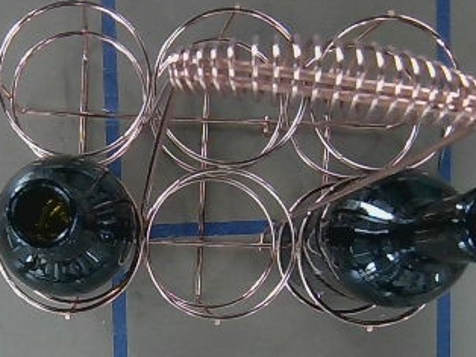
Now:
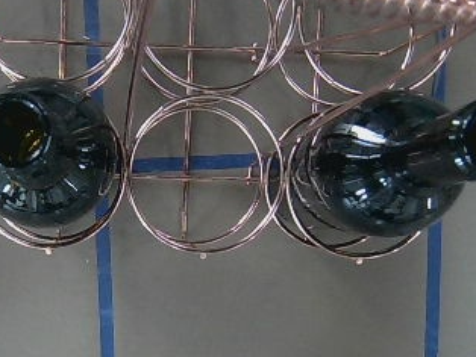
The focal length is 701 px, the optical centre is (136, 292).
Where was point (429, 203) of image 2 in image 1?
[437, 277]
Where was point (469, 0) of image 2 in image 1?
[466, 107]
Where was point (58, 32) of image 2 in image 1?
[79, 105]
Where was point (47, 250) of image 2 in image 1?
[67, 315]
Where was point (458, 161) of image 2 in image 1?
[461, 243]
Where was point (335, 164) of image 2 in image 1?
[344, 237]
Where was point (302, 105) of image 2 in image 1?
[313, 176]
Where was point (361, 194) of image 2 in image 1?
[370, 267]
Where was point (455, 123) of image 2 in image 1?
[458, 207]
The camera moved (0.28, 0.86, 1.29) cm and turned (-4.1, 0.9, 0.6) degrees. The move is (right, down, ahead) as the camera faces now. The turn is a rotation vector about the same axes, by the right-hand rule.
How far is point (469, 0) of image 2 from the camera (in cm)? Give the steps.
Match in image 1: (466, 107)
Lens distortion: small
Corrected for the turn = (466, 107) rotated by (4.1, -0.9, -0.6) degrees = (457, 50)
Parallax in y = 50 - 0 = 50 px
Pixels from centre = 50 - 292 = -242 px
Depth = (focal length · move down - pixels from centre · move ahead) / parallax = (701 · 0.86 - (-242) · 1.29) / 50 = (602.86 - (-312.18)) / 50 = 915.04 / 50 = 18.3 cm
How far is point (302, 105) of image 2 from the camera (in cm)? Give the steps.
Match in image 1: (313, 176)
Lens distortion: small
Corrected for the turn = (313, 176) rotated by (4.1, -0.9, -0.6) degrees = (302, 122)
Parallax in y = 122 - 105 = 17 px
Pixels from centre = 122 - 292 = -170 px
Depth = (focal length · move down - pixels from centre · move ahead) / parallax = (701 · 0.86 - (-170) · 1.29) / 17 = (602.86 - (-219.3)) / 17 = 822.16 / 17 = 48.4 cm
